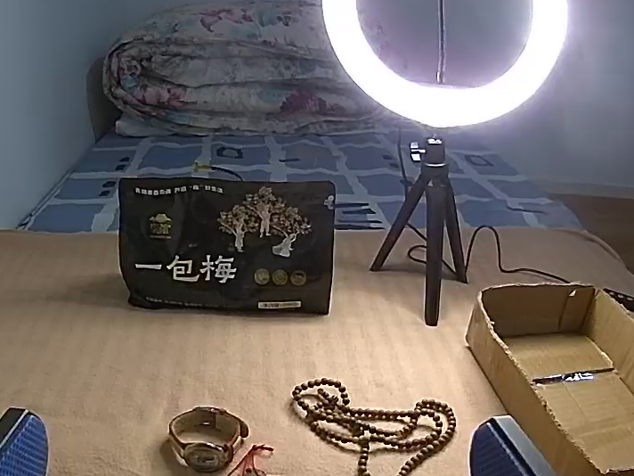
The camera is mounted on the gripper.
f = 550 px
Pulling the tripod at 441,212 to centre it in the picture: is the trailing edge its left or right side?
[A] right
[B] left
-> A
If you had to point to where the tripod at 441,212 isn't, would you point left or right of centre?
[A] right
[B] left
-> B
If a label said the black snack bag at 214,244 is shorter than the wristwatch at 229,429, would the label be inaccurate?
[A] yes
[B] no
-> A
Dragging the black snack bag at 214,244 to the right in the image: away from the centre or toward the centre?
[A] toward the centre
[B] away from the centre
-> A
